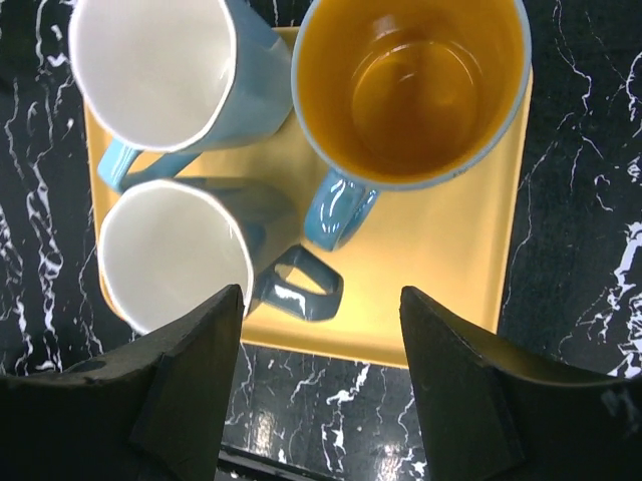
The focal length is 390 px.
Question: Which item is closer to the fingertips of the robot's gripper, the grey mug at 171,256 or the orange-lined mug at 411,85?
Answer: The grey mug

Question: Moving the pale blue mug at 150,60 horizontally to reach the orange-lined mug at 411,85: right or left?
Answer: Right

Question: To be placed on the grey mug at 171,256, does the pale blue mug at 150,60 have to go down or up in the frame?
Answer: Down

